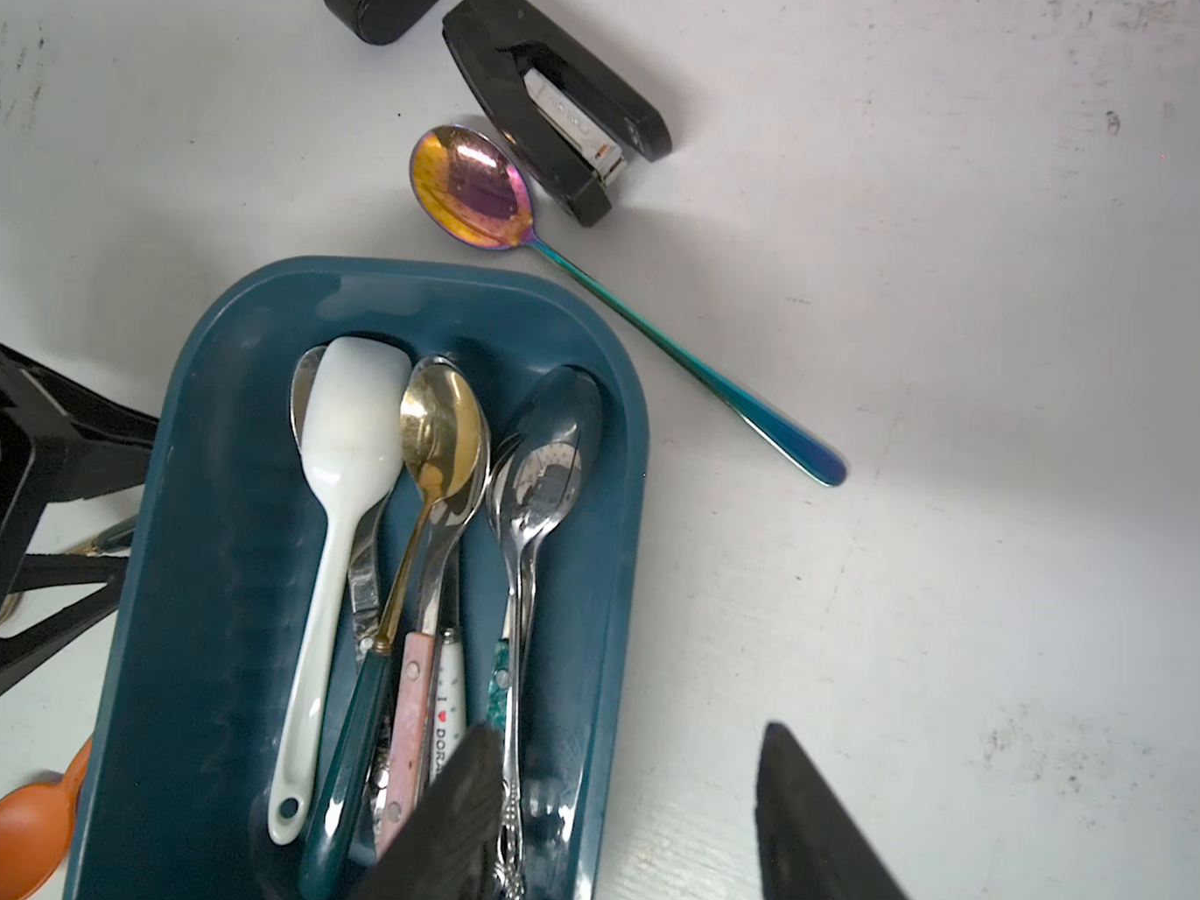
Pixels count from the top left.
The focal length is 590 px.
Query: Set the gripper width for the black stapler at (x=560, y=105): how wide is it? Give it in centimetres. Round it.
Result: 5 centimetres
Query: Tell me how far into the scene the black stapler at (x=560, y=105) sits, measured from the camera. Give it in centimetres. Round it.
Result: 23 centimetres
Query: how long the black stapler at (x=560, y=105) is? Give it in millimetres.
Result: 94 millimetres
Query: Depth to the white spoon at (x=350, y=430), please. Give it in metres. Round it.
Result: 0.23 metres
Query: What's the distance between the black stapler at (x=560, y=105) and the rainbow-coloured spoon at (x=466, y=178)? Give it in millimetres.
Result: 45 millimetres
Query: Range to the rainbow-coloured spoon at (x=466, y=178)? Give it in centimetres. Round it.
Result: 24 centimetres
